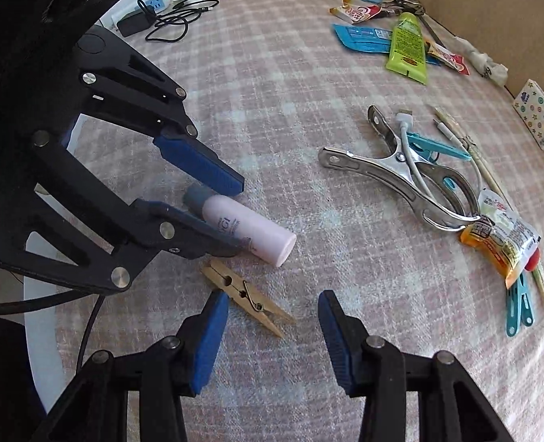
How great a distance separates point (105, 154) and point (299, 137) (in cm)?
17.4

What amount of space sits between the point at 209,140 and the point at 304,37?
173 millimetres

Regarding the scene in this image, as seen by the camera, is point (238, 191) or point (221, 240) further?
point (238, 191)

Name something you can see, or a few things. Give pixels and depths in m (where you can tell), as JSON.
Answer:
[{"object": "power strip", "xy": [150, 5]}, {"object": "clothespin", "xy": [249, 298], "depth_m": 0.120}]

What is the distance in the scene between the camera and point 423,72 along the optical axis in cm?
17.9

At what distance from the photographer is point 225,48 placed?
0.737 feet

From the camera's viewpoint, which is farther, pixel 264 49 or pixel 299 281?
pixel 264 49

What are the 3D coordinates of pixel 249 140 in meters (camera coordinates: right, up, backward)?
(-0.016, 0.058, -0.169)

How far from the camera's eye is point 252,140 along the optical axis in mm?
169

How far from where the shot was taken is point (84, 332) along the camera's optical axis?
129 millimetres

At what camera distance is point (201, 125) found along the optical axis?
0.180m

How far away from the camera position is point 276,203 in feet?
0.491

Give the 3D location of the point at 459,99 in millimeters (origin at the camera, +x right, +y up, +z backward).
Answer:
(189, 125, -173)

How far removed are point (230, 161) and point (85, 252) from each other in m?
0.117

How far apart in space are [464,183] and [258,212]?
0.130m

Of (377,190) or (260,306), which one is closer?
(260,306)

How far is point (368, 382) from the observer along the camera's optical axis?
0.200ft

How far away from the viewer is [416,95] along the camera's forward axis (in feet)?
0.576
